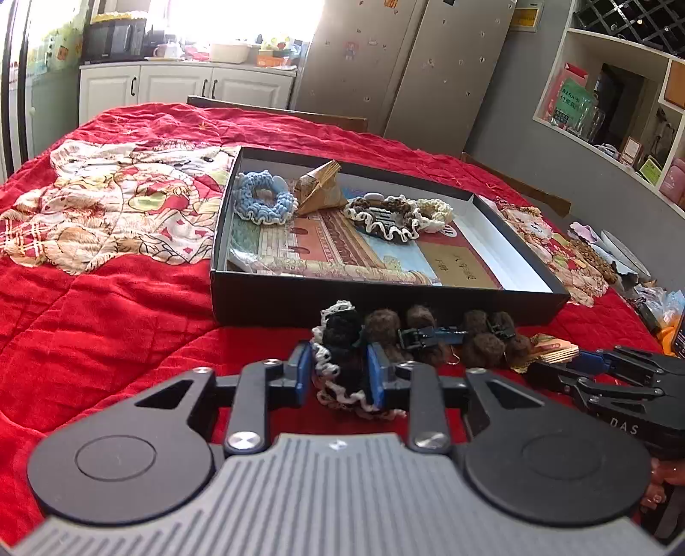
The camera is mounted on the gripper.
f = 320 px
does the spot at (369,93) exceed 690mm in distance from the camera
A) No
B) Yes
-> B)
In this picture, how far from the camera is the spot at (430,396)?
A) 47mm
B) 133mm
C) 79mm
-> C)
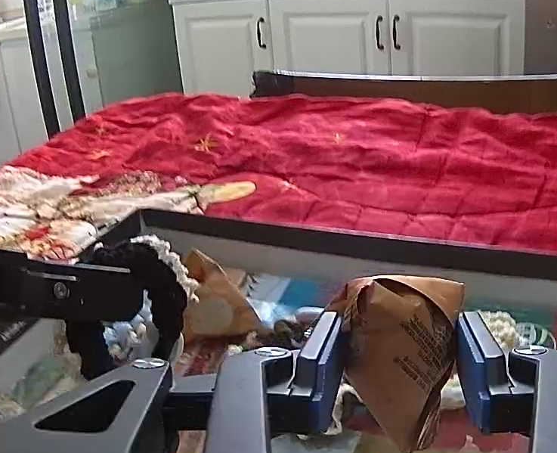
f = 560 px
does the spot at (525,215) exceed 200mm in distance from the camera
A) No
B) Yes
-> B)
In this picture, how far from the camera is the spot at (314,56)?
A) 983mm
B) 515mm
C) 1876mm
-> C)
